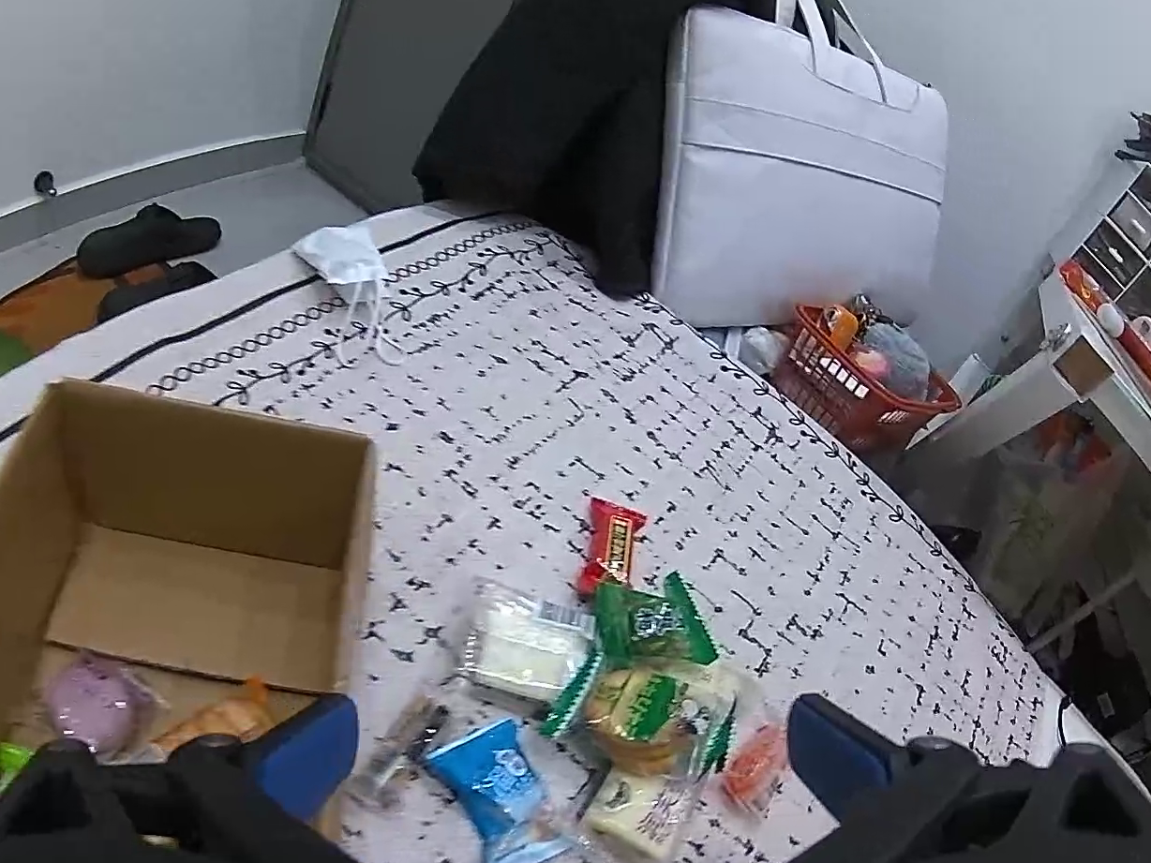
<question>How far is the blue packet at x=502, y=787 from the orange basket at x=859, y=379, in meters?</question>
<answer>They're about 0.42 m apart.</answer>
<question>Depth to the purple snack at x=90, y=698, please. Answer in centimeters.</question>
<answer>22 cm.</answer>
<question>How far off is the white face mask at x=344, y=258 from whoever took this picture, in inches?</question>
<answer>16 in from the camera.</answer>
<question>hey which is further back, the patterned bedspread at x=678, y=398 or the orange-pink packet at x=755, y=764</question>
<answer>The patterned bedspread is more distant.</answer>
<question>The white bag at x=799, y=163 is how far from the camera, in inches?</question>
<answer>That's 20 in.</answer>
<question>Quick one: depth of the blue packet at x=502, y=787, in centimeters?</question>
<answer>About 28 cm from the camera.</answer>
